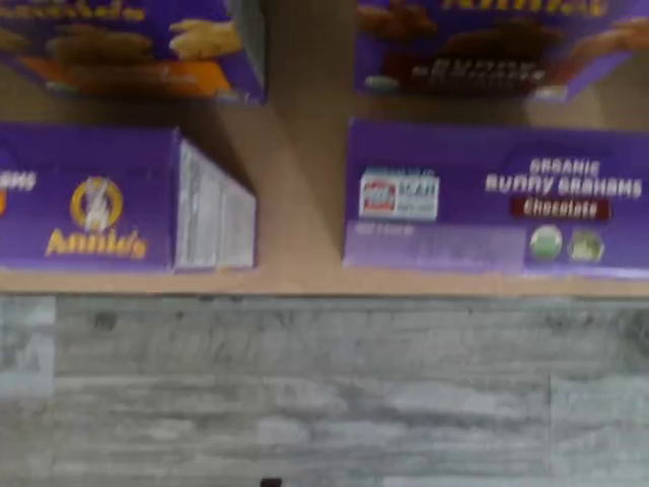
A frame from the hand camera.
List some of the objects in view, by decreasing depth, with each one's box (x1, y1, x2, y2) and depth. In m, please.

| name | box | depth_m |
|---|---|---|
| purple cracker box | [355, 0, 649, 100] | 0.303 |
| purple cracker box | [0, 0, 266, 102] | 0.298 |
| purple cracker box | [0, 125, 257, 273] | 0.196 |
| purple cracker box | [344, 121, 649, 278] | 0.194 |

